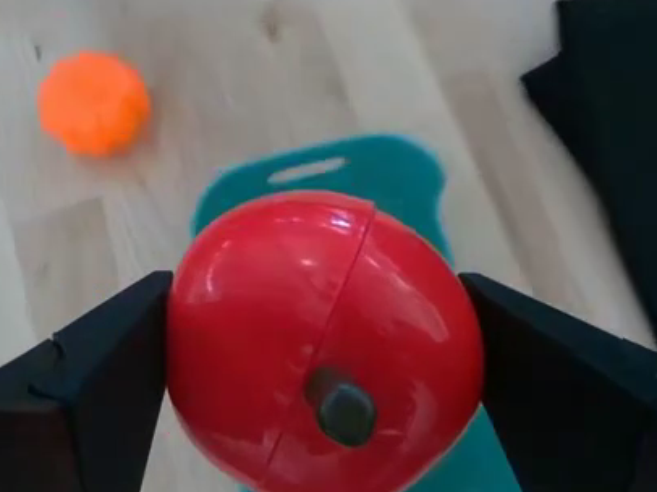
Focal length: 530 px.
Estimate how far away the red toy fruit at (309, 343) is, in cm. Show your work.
Real span ~ 5.1 cm
Edge pixels: (169, 343), (479, 343)
Apparent span = 479 - 169 = 310 px
Depth = focal length * real span / apparent span = 530 * 5.1 / 310 = 8.7 cm
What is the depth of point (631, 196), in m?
0.23
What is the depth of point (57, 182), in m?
0.26
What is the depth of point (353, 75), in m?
0.27
